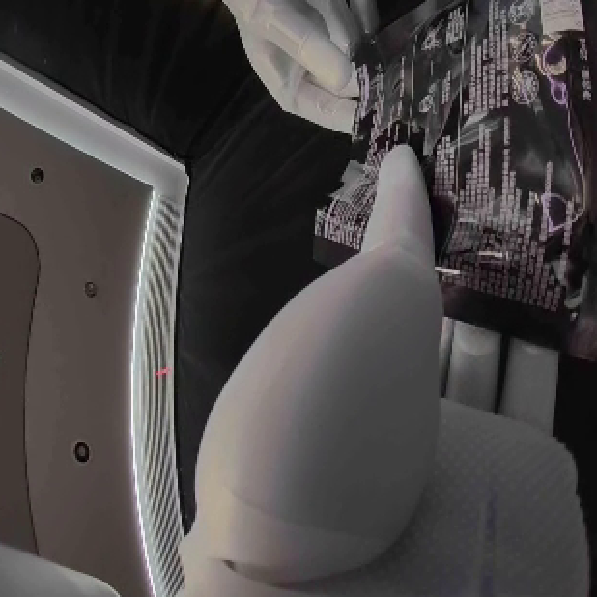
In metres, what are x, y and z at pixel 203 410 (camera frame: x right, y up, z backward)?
(-0.372, -0.349, -0.983)

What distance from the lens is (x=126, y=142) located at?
3.945ft

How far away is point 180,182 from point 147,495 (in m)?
1.31

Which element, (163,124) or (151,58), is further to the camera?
(163,124)

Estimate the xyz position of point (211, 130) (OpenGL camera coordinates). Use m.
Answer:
(-0.501, 0.710, -1.296)

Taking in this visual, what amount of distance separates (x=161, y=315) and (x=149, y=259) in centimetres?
24.1

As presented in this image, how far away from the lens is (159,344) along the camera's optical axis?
47.04 inches

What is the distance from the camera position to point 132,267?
1195 millimetres

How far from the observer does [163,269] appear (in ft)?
4.26

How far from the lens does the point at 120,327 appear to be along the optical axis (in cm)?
110.9

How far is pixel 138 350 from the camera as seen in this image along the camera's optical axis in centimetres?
114.8

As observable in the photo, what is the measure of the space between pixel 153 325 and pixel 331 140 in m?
1.05

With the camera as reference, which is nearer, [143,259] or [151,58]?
[151,58]

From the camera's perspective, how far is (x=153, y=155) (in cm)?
132.6

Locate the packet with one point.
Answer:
(501, 140)

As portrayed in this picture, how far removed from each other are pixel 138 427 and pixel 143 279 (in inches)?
22.21

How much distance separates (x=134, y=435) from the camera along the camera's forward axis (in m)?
1.04
